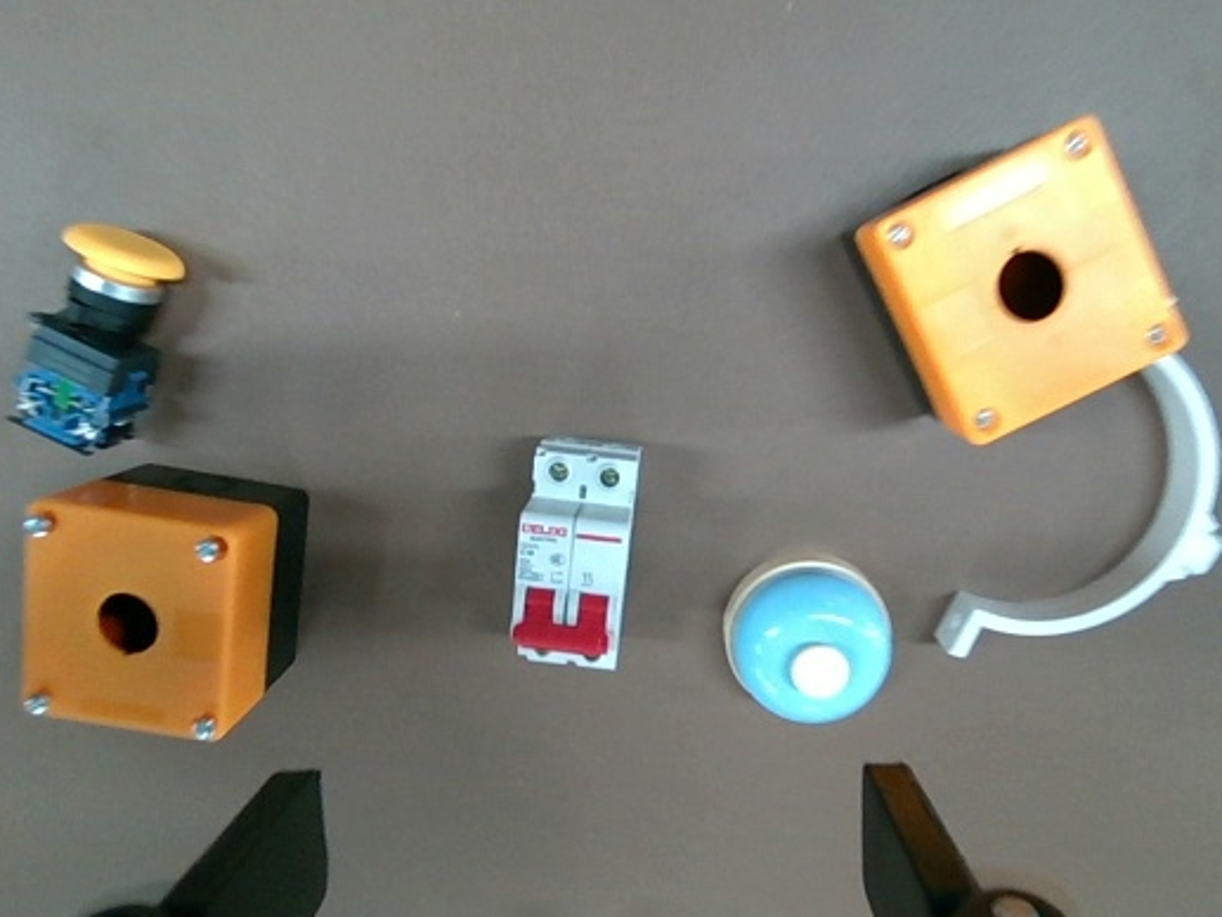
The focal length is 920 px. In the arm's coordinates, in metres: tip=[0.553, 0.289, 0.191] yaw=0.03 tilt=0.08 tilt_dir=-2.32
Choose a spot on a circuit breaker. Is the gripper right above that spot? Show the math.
Circuit breaker: at (577, 518)
Spot straight below the gripper: (647, 516)
Offset right in the picture ≈ -0.019 m
Offset up in the picture ≈ 0.015 m
Picture right, in the arm's axes = (cos(yaw), sin(yaw)) = (cos(0.03), sin(0.03)) = (1.000, 0.030)
Picture up, in the arm's axes = (-sin(yaw), cos(yaw)) = (-0.030, 1.000)
Move = offset right × picture right + offset up × picture up = -0.019 × (1.000, 0.030) + 0.015 × (-0.030, 1.000) = (-0.019, 0.014) m
New position = tip + move = (0.553, 0.289) + (-0.019, 0.014) = (0.534, 0.303) m
Length of the move = √((-0.019)² + 0.014²) = 0.024 m
Lined up (within 0.02 m)? 0.024 ≥ 0.02, so no
